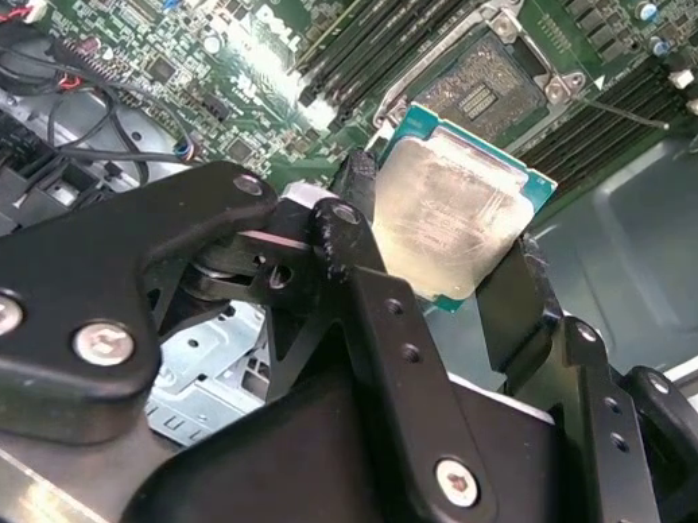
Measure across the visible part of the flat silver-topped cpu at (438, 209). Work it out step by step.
Real span ≈ 4.2 cm
Edges: (377, 174), (508, 250)
Span in the image = √((508 − 377)² + (250 − 174)²) = 151 px
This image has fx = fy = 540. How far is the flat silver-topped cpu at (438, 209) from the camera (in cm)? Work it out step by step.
Distance = focal length × real span ÷ span in the image = 540 × 4.2 ÷ 151 = 15.0 cm
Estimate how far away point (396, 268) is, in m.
0.153
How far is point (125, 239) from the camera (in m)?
0.076
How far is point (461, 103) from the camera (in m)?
0.295
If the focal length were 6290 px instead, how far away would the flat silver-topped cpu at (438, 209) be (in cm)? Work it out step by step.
Distance = focal length × real span ÷ span in the image = 6290 × 4.2 ÷ 151 = 175.0 cm
